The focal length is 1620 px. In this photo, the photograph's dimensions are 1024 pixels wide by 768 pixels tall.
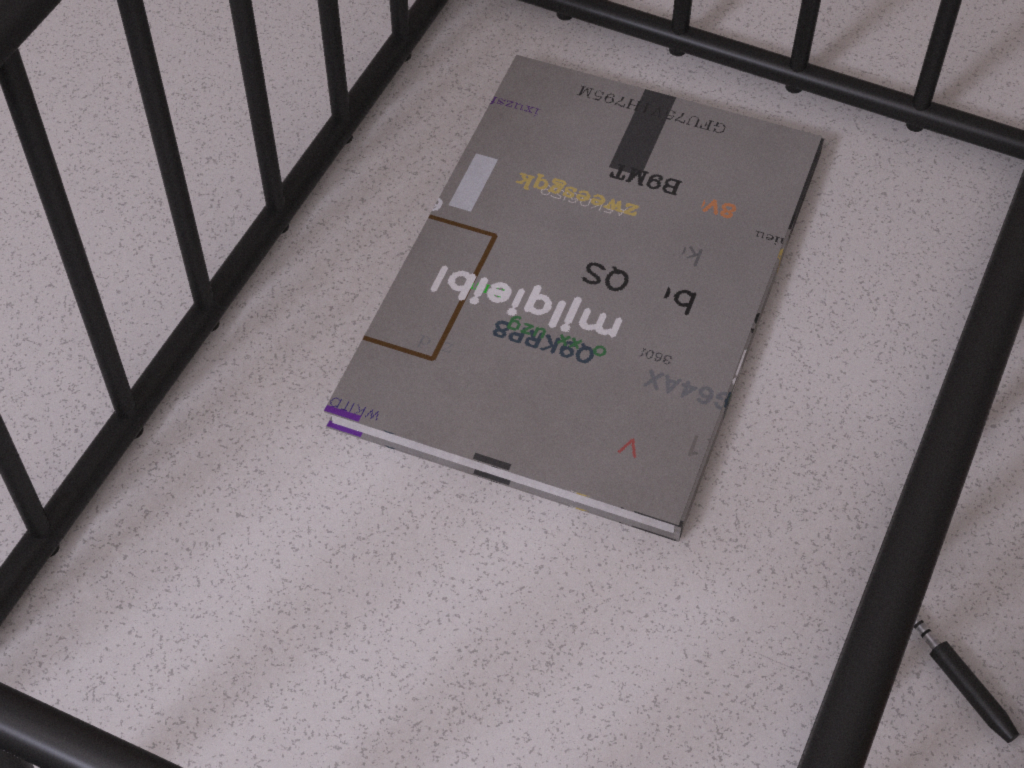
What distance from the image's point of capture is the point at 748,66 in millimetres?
639

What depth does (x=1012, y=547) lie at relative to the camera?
52.3 centimetres

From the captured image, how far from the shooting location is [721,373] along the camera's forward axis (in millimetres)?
550

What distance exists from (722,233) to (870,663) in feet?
1.005

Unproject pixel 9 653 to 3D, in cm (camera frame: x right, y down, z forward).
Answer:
(-15.6, 8.3, 50.0)

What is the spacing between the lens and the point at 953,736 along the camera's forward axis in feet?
1.593

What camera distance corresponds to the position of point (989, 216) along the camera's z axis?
23.83 inches

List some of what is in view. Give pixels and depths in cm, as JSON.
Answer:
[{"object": "plug", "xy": [968, 684], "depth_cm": 48.8}]

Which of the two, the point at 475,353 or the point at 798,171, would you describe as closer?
the point at 475,353

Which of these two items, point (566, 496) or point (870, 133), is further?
point (870, 133)

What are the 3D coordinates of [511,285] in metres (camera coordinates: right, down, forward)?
(0.000, -0.035, 0.572)

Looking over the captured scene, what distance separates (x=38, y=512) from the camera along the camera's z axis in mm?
500

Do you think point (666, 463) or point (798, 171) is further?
point (798, 171)

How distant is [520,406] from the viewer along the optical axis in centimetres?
54.2

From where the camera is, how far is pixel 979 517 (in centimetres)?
53.0

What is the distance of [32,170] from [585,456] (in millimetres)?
197

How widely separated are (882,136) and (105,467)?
320 millimetres

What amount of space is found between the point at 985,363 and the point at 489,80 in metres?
0.346
